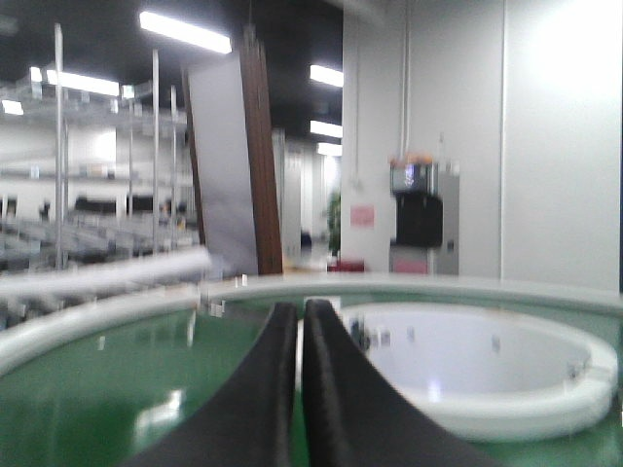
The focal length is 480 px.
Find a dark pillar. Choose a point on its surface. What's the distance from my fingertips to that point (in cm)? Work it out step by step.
Where the fingertips would meet: pixel (297, 335), depth ≈ 12.0 cm
Dark pillar: pixel (258, 157), depth ≈ 204.1 cm
Forward = object depth − fingertip depth = 204.1 − 12.0 = 192.1 cm
Right of the fingertips ≈ -16.3 cm
Down from the fingertips ≈ -27.5 cm
Distance = √(forward² + right² + down²) = √(192.1² + (-16.3)² + (-27.5)²) = 194.7 cm
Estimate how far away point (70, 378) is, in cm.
75.8
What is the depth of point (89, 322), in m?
1.07
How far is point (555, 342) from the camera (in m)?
0.99
